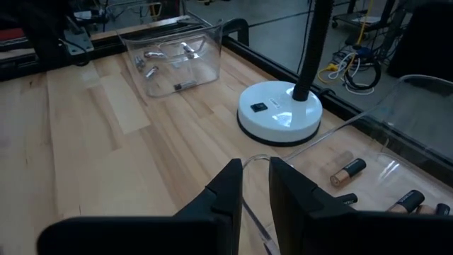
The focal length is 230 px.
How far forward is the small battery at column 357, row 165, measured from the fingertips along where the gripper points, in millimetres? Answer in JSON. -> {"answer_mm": 142}
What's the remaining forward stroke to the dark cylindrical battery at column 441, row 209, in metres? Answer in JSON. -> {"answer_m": 0.090}
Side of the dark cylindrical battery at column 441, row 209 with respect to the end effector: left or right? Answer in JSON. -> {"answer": "right"}
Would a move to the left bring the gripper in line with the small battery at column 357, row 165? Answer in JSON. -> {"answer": false}
